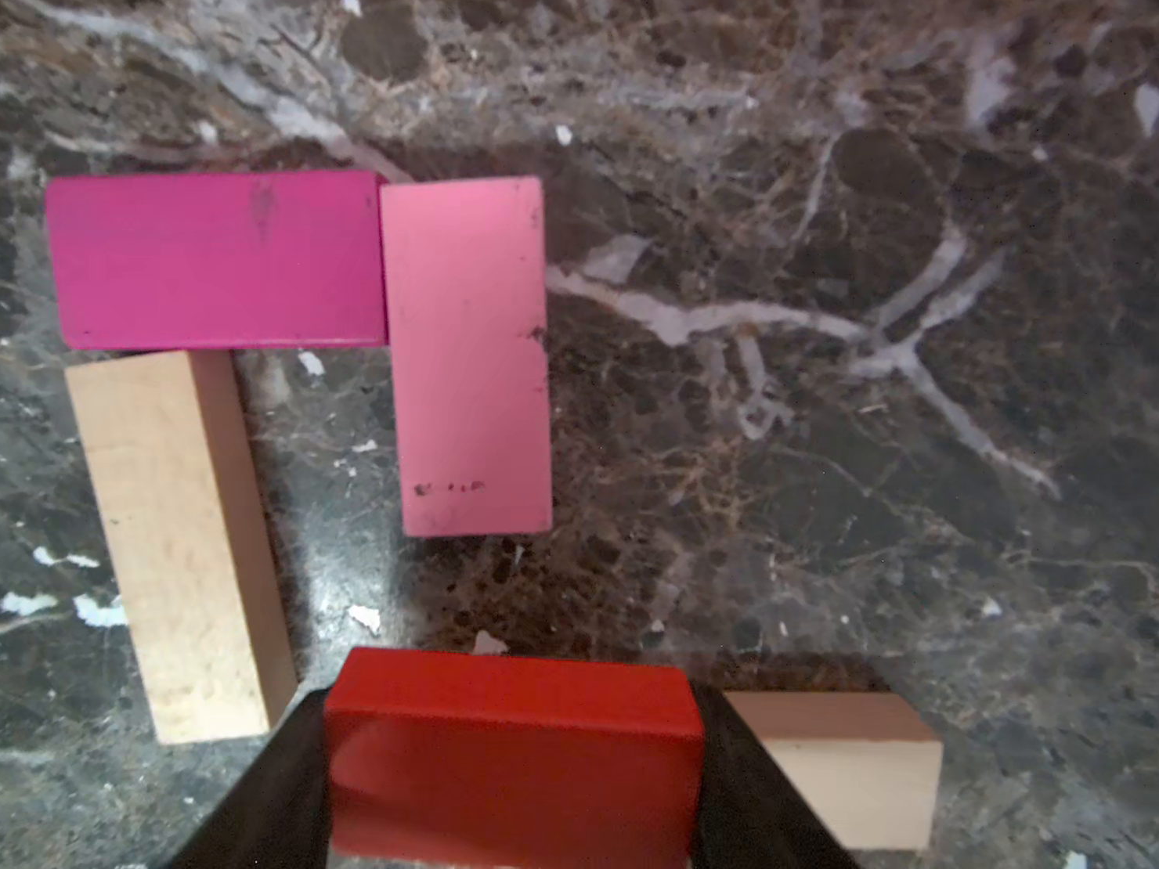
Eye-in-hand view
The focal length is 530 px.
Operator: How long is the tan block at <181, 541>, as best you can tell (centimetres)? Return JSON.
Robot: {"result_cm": 7.4}
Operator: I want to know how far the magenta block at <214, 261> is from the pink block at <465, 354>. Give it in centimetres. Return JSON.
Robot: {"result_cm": 4.8}
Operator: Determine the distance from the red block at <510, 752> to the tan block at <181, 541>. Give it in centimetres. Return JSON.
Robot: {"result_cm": 7.2}
